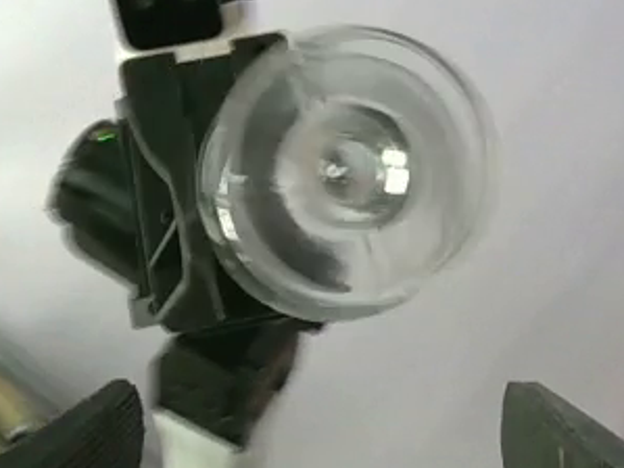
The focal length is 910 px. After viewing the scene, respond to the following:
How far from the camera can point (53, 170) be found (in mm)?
867

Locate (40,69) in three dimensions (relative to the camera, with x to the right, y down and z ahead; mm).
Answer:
(-251, -150, 849)

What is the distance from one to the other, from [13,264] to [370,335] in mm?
359

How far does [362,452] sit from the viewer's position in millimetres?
859

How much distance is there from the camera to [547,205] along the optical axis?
2.562 feet

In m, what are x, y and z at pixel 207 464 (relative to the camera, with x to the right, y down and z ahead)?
(-0.058, 0.128, 0.496)

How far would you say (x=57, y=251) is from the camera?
88.3 cm

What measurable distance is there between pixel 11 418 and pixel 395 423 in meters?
0.376

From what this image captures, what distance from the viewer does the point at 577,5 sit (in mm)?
745

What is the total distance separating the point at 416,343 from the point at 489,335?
6.7cm

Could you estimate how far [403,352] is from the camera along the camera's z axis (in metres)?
0.832

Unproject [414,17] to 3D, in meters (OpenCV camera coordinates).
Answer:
(0.087, -0.181, 0.773)

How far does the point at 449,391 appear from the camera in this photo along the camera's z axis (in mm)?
830

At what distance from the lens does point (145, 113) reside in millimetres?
321

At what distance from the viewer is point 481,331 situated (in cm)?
81.3
